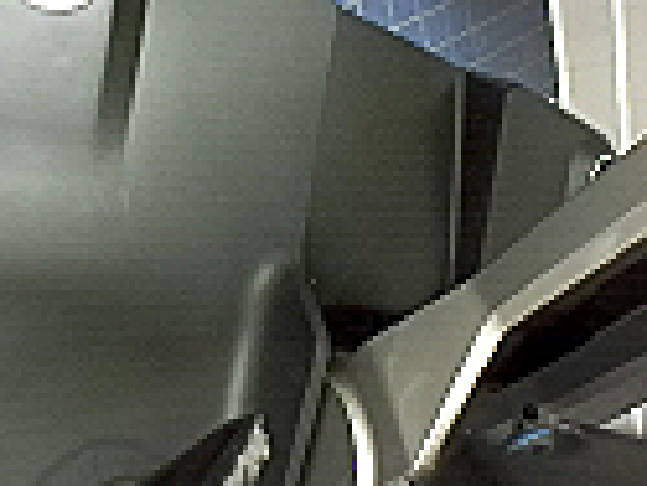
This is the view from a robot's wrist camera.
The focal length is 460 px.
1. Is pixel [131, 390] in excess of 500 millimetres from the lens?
no
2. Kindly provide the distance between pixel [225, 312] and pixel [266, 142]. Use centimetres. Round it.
about 11 centimetres
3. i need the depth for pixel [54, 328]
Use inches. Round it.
about 9 inches
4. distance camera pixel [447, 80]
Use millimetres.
about 442 millimetres
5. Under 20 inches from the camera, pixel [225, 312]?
yes
